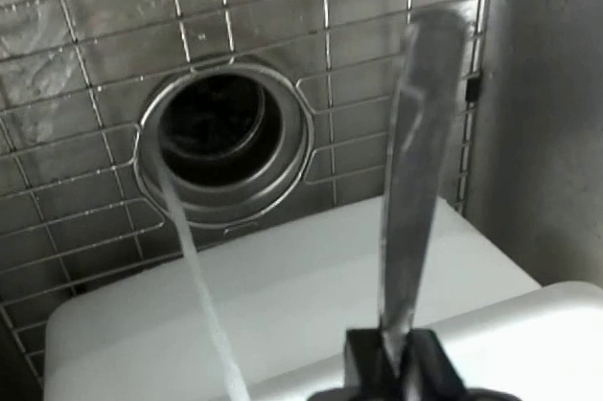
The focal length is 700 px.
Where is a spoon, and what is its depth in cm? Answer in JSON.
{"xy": [420, 159], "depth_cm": 14.1}
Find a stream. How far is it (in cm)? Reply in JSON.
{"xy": [206, 300], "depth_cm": 43.3}
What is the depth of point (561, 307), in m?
0.371
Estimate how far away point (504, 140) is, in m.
0.491
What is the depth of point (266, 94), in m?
0.458
